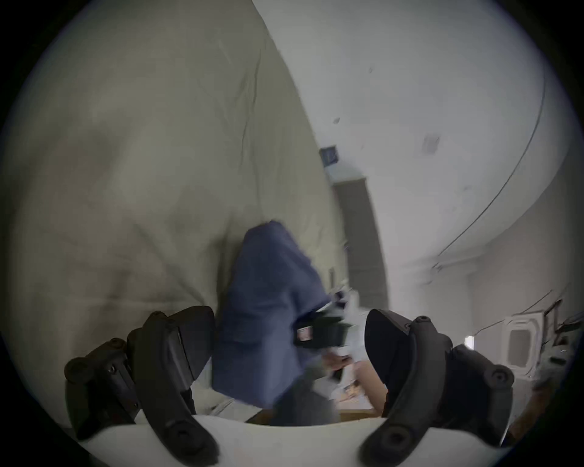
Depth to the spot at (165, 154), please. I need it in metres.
0.094 m
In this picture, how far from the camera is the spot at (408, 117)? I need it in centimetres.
85.4 cm
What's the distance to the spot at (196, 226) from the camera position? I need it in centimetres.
12.1 cm
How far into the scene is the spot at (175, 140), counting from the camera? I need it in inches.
4.0 in
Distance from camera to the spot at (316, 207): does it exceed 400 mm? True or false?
True
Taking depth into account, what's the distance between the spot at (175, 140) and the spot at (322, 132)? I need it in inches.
48.1 in
